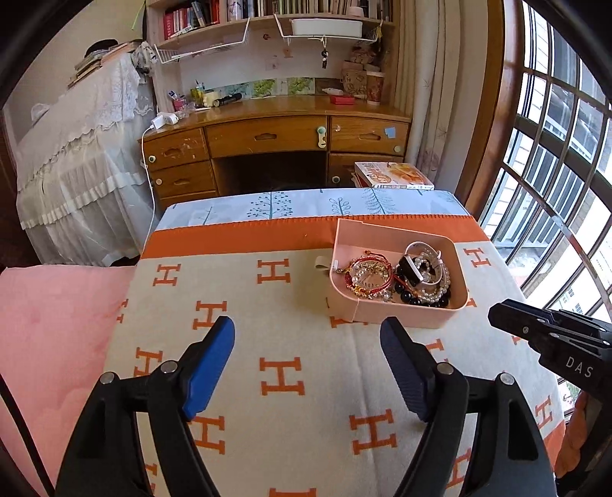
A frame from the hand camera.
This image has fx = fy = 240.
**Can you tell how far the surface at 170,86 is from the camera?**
86.8 centimeters

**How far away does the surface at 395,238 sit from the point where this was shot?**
32.6 centimeters

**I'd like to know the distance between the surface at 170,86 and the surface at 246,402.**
144.8 centimeters

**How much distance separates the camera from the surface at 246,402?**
20.9 centimeters

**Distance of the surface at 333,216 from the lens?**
41.4 centimeters

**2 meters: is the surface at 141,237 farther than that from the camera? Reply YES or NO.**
NO

